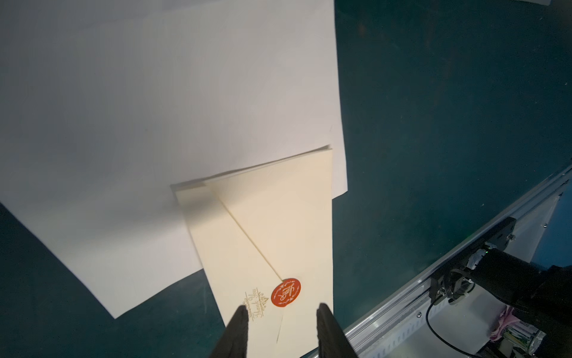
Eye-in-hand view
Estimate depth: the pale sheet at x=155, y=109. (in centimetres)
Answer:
10.0 cm
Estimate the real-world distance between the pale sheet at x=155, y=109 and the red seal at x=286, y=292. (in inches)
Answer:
6.6 in
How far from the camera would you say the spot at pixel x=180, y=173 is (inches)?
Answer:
4.5 in
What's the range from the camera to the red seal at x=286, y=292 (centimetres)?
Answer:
18.8 cm
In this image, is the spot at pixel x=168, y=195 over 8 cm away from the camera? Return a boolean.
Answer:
True
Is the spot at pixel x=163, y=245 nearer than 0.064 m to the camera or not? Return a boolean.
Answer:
False
